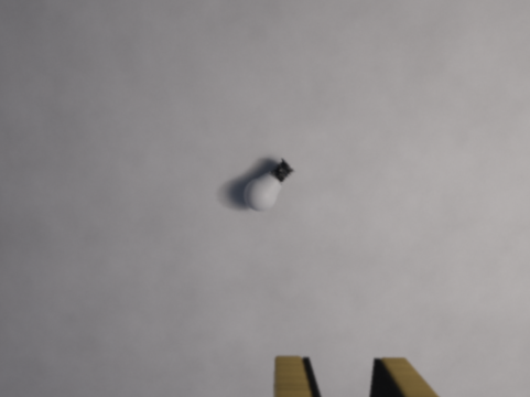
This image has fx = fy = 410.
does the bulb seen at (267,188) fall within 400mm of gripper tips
Yes.
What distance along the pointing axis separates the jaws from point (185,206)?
285mm.
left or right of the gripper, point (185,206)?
Left.
